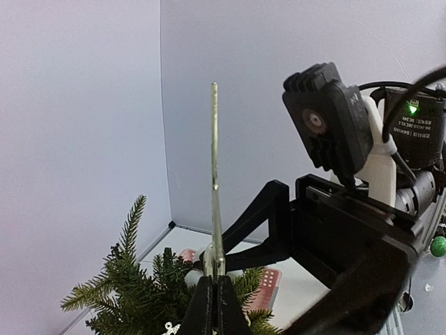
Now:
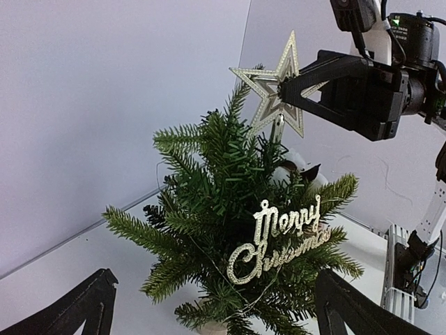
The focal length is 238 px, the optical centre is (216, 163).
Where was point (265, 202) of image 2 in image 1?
[168, 324]
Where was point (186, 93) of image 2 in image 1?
[118, 184]
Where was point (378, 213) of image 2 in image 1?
hidden
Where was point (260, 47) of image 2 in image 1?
[179, 116]
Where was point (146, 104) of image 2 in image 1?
[82, 207]
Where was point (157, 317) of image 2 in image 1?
out of view
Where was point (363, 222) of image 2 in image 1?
hidden
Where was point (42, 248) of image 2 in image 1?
out of view
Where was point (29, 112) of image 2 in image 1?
out of view
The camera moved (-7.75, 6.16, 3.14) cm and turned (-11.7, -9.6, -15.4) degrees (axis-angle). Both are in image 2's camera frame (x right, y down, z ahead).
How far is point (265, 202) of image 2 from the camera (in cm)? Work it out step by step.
Same point in image 1: (168, 324)
Lens distortion: too large to triangulate
Depth by eye: about 17.2 cm
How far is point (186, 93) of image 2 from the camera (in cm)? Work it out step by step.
Same point in image 1: (118, 184)
Lens distortion: too large to triangulate
Depth by eye: about 66.0 cm
